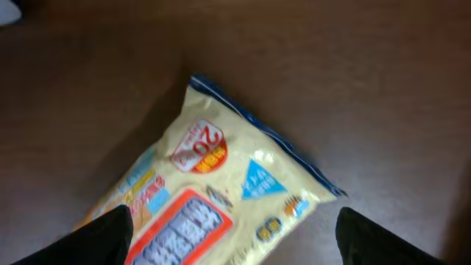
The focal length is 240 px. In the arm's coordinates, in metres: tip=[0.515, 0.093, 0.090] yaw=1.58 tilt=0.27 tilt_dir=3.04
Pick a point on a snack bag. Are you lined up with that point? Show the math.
Snack bag: at (220, 192)
Spot straight below the gripper: (230, 173)
Gap right in the image ≈ -0.006 m
Gap up in the image ≈ -0.012 m
Image right, in the arm's axes = (cos(yaw), sin(yaw)) = (cos(1.58), sin(1.58)) = (-0.009, 1.000)
Image up, in the arm's axes = (-sin(yaw), cos(yaw)) = (-1.000, -0.009)
Move = gap right × image right + gap up × image up = -0.006 × (-0.009, 1.000) + (-0.012) × (-1.000, -0.009) = (0.012, -0.006) m
Goal = tip + move = (0.515, 0.093) + (0.012, -0.006) = (0.527, 0.087) m
Length of the move = √(0.012² + (-0.006)²) = 0.013 m
Lined up (within 0.02 m)? 0.013 < 0.02, so yes
